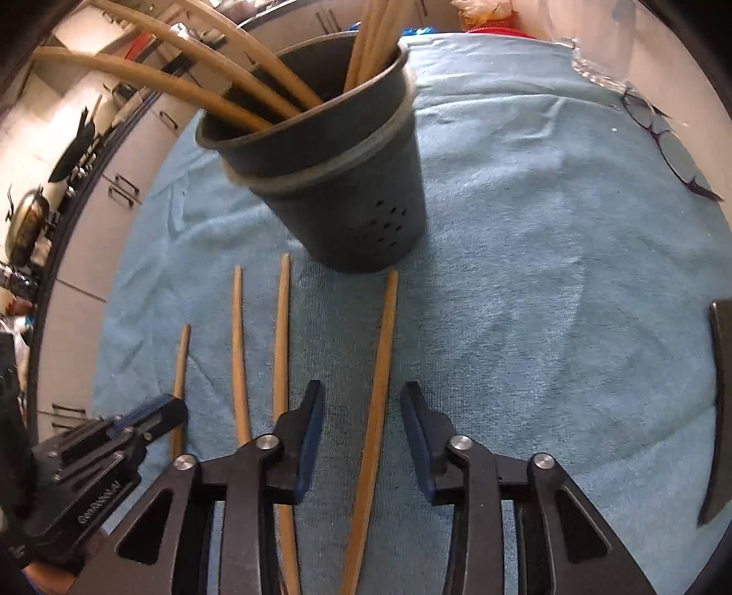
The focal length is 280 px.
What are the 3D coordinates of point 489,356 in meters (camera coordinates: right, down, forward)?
(0.059, 0.019, 0.119)

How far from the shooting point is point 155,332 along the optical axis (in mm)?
191

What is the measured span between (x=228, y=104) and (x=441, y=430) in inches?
5.64

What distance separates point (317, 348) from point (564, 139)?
0.229m

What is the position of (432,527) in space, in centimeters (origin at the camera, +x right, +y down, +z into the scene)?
(3.3, 9.9, 10.2)

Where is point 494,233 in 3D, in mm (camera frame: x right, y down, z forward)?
(72, -45, 135)

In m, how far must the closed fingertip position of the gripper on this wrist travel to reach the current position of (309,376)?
0.031

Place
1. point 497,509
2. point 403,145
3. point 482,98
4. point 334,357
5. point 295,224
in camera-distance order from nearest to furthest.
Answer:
point 497,509 → point 403,145 → point 295,224 → point 334,357 → point 482,98

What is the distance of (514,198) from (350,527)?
19.9 centimetres

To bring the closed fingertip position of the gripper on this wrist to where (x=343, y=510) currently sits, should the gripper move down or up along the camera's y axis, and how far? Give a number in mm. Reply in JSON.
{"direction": "down", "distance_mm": 60}

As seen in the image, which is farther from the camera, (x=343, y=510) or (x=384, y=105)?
(x=343, y=510)

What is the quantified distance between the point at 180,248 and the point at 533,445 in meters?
0.292

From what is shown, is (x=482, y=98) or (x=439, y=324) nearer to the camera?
(x=439, y=324)

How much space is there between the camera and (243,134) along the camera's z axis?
0.302ft

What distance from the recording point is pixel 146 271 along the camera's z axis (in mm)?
223

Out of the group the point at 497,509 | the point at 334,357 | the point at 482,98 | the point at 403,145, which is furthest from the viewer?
the point at 482,98

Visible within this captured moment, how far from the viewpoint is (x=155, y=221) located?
0.816 feet

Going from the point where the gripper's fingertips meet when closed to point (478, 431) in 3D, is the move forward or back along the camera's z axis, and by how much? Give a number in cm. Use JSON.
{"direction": "back", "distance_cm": 1.8}

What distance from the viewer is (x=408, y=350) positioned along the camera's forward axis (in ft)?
0.431

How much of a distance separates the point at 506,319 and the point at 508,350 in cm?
1.5

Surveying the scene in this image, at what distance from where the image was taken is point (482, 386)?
117mm

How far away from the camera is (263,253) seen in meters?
0.176

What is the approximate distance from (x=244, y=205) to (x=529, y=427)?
0.780ft

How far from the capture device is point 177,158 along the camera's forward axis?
0.292 metres

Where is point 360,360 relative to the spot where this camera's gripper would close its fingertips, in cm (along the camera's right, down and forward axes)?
(-0.1, -1.5, 0.8)

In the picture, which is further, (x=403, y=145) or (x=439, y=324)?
(x=439, y=324)

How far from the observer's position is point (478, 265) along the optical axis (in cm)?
13.3
